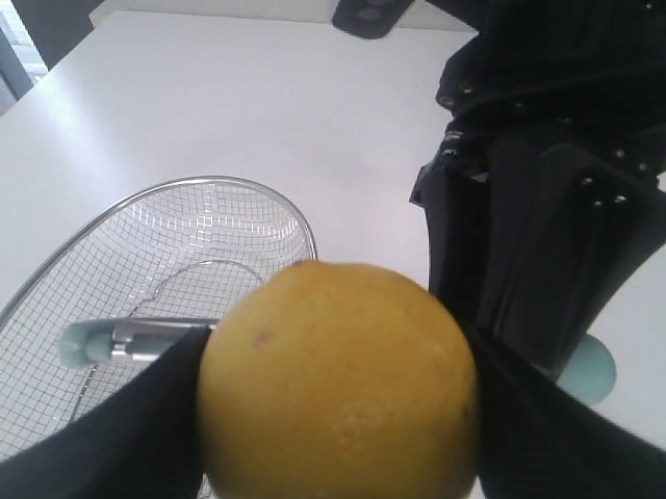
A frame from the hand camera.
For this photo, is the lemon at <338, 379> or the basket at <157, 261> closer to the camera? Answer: The lemon is nearer the lens.
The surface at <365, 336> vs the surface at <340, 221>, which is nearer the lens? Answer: The closer one is the surface at <365, 336>.
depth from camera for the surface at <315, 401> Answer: 8.0 centimeters from the camera.
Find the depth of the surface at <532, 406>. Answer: About 8.2 centimeters from the camera.
